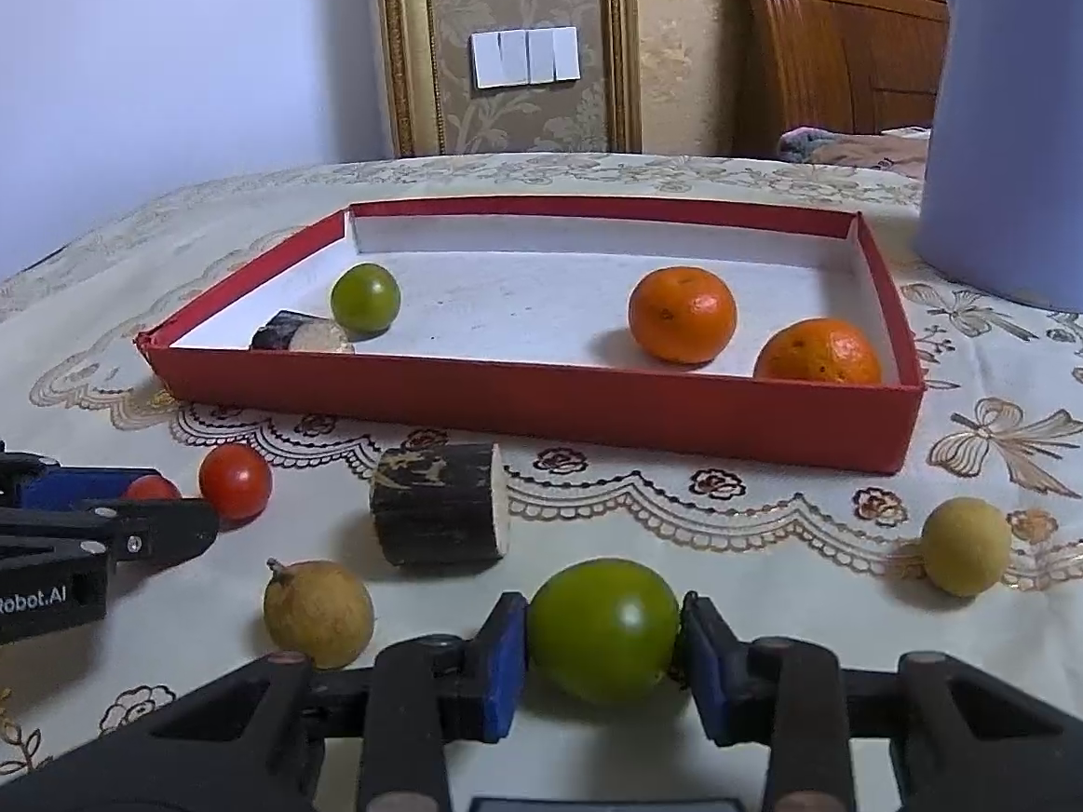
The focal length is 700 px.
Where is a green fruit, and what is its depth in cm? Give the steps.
Location: (603, 630)
Endpoints: (603, 558), (603, 705)
Apparent size = 705 - 558 = 147 px
Actual size ≈ 3.0 cm
Distance from the camera = focal length · actual size / apparent size = 700 · 3.0 / 147 = 14.3 cm
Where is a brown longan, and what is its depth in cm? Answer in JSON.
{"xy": [317, 612], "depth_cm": 15.7}
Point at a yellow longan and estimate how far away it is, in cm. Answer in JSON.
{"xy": [967, 547], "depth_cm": 17.0}
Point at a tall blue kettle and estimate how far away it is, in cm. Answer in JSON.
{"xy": [1046, 114], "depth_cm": 30.0}
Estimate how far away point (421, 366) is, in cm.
23.6
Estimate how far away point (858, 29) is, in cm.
115.0
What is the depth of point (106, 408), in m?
0.29
